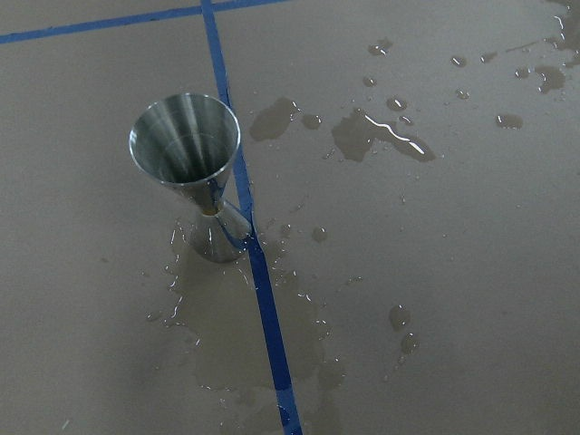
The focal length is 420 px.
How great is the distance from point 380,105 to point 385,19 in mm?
94

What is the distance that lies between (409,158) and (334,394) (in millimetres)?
175

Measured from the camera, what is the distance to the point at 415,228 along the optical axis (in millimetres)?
293

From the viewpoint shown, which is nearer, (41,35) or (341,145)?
(341,145)

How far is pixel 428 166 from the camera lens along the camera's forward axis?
1.026 feet

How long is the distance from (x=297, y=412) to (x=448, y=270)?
0.133 metres

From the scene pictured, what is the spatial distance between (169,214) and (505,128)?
26.2 centimetres

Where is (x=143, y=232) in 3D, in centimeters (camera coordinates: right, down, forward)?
(-10.0, 0.9, 28.8)

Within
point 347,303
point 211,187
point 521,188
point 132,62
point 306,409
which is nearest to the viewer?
point 211,187

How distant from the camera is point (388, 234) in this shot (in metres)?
0.291

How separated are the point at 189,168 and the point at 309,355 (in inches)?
5.27

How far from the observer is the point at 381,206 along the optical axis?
0.983 feet

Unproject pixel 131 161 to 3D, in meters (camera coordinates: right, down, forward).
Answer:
(-0.117, -0.043, 0.310)

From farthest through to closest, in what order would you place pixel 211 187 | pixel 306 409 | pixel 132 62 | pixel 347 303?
pixel 132 62, pixel 347 303, pixel 306 409, pixel 211 187

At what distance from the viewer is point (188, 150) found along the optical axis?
0.692 ft

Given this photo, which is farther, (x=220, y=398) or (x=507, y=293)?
(x=507, y=293)

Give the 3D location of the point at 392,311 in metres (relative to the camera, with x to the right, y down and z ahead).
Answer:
(0.066, 0.059, 0.270)

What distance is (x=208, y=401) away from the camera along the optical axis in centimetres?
24.8

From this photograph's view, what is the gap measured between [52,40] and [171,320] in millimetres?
265

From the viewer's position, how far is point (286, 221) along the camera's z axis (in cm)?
29.4

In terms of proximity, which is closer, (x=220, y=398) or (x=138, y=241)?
(x=220, y=398)

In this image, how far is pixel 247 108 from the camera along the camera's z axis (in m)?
0.330

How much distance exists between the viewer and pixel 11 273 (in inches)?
10.88
